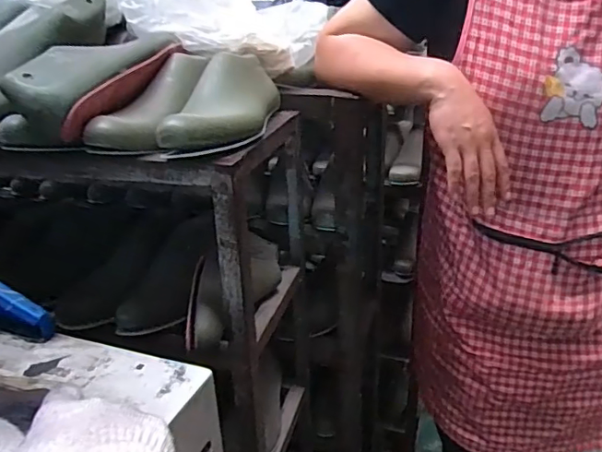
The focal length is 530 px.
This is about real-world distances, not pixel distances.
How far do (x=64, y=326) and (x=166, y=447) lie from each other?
1.136 feet

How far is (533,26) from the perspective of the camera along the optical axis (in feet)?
2.170

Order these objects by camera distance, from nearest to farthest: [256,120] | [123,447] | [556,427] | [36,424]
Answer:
[123,447], [36,424], [256,120], [556,427]

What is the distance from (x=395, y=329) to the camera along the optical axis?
135.4 cm

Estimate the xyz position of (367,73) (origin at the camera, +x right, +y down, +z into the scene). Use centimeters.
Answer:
(9.0, -20.7, 71.3)

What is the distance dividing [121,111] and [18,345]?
289mm

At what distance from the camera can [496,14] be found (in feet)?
2.210

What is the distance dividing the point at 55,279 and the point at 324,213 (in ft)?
1.529

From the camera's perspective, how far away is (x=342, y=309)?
0.908 meters

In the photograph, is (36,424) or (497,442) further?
(497,442)

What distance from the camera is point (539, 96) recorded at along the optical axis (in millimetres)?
668

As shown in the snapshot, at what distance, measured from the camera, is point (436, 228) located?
2.807 feet

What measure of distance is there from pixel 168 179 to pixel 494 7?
1.534 feet

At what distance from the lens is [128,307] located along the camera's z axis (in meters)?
0.704

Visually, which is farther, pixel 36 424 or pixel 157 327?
pixel 157 327

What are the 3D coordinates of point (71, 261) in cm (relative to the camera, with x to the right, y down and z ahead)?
(-39.8, 6.2, 94.1)

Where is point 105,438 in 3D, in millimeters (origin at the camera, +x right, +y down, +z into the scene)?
(-121, 132, 335)

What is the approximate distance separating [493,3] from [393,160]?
485 millimetres

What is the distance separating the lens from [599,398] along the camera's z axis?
832mm

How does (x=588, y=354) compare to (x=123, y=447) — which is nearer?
(x=123, y=447)

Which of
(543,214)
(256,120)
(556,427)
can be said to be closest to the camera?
(256,120)

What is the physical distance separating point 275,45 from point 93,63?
0.905 ft

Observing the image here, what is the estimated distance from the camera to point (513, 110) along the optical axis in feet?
2.229
